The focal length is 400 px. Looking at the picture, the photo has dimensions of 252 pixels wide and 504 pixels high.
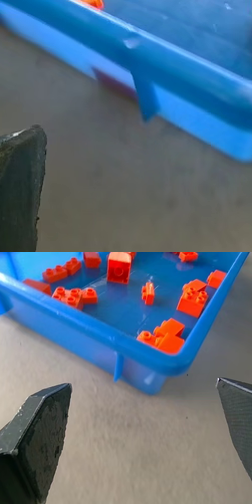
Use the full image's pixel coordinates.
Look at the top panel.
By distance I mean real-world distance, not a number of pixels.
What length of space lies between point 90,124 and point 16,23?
0.089 m

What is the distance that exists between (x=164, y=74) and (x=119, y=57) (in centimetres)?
2.5

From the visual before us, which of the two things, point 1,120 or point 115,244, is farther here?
point 1,120

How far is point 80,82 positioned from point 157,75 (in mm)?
74

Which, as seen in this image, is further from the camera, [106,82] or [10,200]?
[106,82]

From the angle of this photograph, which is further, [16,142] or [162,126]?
[162,126]

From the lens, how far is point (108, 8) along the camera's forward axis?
25.2cm

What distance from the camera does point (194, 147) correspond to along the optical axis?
0.190m

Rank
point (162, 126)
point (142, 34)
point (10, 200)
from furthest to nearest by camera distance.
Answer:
point (162, 126) → point (142, 34) → point (10, 200)

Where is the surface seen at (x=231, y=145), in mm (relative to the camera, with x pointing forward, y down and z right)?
(173, 8, 46)

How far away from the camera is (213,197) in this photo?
0.567 ft

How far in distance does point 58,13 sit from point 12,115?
65mm

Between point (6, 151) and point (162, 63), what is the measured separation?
0.085 m

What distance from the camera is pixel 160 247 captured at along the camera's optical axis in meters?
0.162

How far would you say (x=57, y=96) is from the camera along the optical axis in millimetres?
216

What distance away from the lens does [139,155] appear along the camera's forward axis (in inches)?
7.48

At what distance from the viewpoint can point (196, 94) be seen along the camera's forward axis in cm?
15.2

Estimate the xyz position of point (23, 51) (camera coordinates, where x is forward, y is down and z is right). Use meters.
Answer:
(0.243, -0.046, -0.063)

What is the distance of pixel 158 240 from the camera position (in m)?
0.164

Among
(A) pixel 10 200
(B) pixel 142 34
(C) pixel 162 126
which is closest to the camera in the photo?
(A) pixel 10 200

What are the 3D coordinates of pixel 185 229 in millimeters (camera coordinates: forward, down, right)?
(166, 42, 25)

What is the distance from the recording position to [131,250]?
16.3 centimetres

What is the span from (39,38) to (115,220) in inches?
4.79
